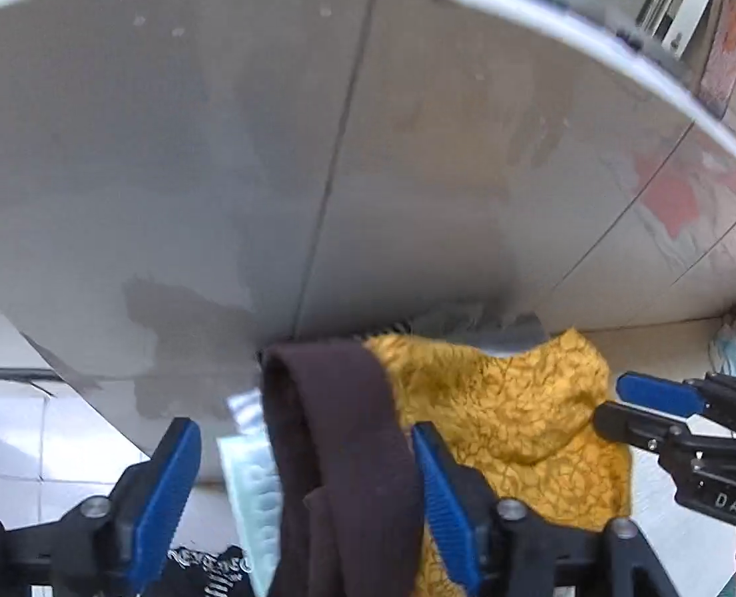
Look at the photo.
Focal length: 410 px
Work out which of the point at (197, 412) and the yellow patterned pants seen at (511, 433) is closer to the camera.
The yellow patterned pants seen at (511, 433), I think.
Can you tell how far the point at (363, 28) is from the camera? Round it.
I'd estimate 11 centimeters.
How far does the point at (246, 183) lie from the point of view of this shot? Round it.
Approximately 15 centimeters.
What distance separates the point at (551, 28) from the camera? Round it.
It's 12 centimeters away.
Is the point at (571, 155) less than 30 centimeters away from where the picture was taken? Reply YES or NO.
YES.
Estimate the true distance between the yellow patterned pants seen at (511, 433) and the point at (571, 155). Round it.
roughly 13 centimeters
